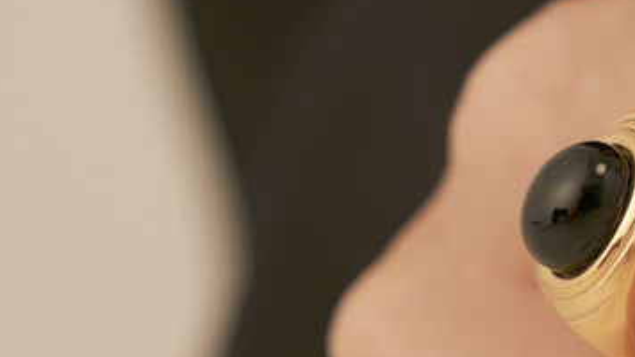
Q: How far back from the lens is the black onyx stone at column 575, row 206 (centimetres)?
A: Estimated at 18.1 centimetres.
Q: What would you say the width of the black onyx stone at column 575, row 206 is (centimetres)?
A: Somewhere near 0.7 centimetres.
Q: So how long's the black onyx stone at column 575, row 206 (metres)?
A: I'd put the black onyx stone at column 575, row 206 at 0.011 metres.
